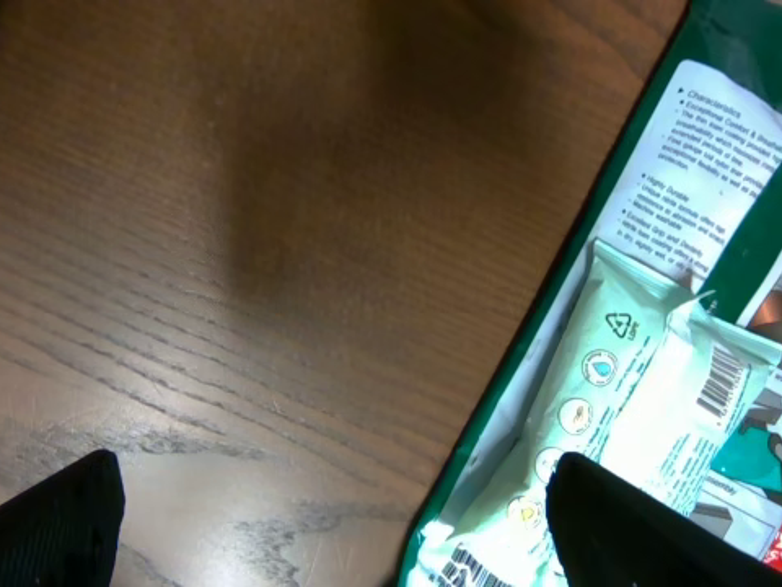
> Relative to my gripper, is the small packet at (x=658, y=369) on the left or the right?
right
> Would the gripper still be short of the small packet at (x=658, y=369) after advancing 11 cm in the direction it points? Yes or no?
no
